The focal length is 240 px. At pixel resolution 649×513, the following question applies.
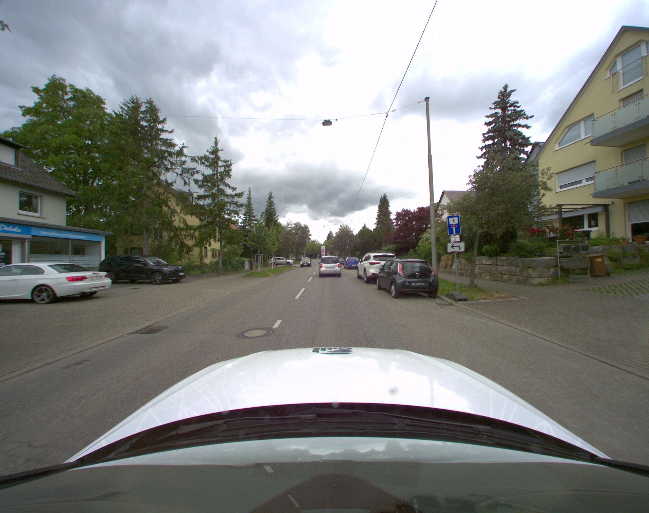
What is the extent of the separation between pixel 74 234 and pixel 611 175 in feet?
93.2

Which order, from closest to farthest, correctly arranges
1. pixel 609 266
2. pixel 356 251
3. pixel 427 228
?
pixel 609 266 < pixel 427 228 < pixel 356 251

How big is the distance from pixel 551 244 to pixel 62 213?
2879 centimetres

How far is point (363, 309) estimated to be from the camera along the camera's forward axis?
7040 millimetres

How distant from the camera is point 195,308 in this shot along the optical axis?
317 inches

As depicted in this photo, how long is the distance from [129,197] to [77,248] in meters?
4.31

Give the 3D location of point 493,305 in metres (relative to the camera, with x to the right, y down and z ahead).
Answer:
(4.92, 1.48, 7.27)

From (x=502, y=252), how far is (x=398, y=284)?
777 centimetres

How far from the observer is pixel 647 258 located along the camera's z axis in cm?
1046

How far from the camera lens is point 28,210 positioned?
15.3 meters

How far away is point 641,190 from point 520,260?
7.12m

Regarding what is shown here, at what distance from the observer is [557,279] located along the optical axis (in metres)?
9.85

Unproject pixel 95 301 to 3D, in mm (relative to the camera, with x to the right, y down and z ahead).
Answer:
(-8622, 1709, 8980)

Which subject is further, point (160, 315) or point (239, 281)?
point (239, 281)

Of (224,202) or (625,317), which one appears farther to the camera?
(224,202)

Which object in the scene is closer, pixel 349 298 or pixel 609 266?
pixel 349 298

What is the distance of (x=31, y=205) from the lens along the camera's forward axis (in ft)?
50.5

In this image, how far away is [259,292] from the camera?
11.5 meters

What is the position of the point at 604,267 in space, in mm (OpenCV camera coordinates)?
(11273, 505, 9931)

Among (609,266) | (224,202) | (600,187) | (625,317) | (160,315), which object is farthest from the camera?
(224,202)

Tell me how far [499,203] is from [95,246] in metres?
22.5

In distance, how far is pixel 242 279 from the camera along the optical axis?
18.1m

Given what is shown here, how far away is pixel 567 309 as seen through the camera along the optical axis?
6.25 meters
